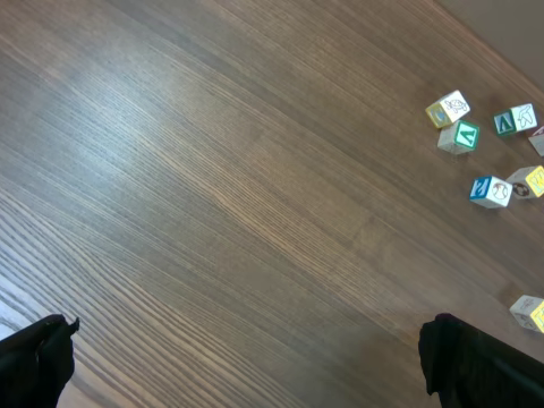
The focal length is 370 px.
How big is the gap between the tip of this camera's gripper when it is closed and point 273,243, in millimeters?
334

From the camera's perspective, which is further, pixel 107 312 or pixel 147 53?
pixel 147 53

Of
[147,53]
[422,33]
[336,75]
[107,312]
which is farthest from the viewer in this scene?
[422,33]

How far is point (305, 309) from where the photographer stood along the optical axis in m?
0.43

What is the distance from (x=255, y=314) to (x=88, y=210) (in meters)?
0.22

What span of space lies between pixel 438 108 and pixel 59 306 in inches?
19.47

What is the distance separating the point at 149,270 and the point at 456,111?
40.8cm

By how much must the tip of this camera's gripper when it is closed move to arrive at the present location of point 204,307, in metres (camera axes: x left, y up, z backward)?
(0.069, -0.082, -0.311)

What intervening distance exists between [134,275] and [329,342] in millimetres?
236

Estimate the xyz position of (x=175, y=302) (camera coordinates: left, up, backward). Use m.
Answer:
(0.107, -0.108, -0.401)

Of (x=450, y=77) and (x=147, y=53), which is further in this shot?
(x=450, y=77)

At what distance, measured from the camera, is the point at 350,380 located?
0.43 m

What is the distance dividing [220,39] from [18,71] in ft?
0.75

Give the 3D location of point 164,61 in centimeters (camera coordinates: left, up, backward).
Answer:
(12.4, 16.5, -41.9)

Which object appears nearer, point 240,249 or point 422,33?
point 240,249

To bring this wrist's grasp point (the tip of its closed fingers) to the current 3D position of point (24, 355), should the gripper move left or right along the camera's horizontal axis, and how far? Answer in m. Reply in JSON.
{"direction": "left", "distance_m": 0.046}

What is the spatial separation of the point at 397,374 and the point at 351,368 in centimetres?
5.8

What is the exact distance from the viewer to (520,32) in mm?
494

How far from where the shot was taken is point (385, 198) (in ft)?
1.52

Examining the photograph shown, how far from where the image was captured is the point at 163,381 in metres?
0.39

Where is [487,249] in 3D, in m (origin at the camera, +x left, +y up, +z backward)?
(-0.277, -0.059, -0.485)

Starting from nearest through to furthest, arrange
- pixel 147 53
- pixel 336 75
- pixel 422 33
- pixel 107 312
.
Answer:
1. pixel 107 312
2. pixel 147 53
3. pixel 336 75
4. pixel 422 33

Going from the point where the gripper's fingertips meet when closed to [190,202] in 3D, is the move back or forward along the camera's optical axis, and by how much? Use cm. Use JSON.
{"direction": "forward", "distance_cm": 31.8}

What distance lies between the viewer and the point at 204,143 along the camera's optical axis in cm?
42.1

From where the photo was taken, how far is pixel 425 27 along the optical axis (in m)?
0.49

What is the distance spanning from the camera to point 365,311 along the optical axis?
445mm

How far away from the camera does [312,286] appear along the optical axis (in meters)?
0.43
